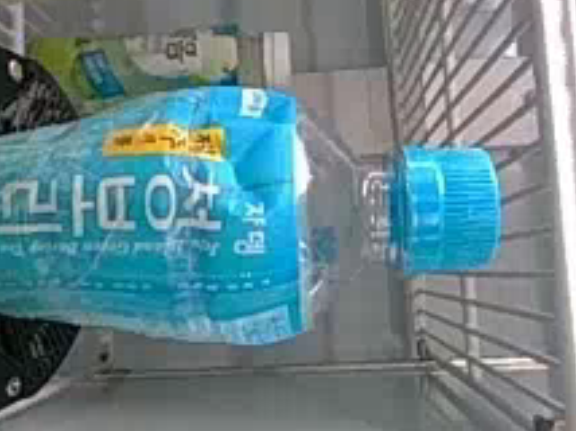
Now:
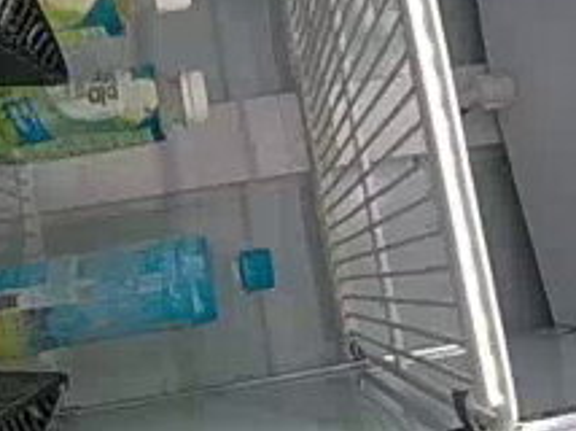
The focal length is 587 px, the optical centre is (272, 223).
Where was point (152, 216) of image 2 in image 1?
hidden
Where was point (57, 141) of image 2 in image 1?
[129, 96]
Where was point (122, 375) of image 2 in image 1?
[176, 344]
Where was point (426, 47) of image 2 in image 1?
[553, 9]
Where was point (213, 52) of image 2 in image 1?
[302, 24]
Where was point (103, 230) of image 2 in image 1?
hidden
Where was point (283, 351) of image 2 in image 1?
[344, 340]
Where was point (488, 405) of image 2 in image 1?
out of view
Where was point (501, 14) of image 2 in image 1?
out of view
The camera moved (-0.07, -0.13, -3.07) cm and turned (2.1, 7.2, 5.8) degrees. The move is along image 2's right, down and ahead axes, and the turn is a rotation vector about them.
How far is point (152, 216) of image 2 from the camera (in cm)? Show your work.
Match in image 1: hidden, so can't triangulate
Estimated depth ≈ 57.2 cm
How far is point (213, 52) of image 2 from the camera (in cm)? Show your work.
Match in image 1: (302, 24)
Lens distortion: small
Corrected for the turn = (302, 24) rotated by (-2.1, -7.2, -5.8) degrees = (209, 49)
Parallax in x = 209 − 213 = -4 px, too small to triangulate
Estimated depth ≈ 59.6 cm
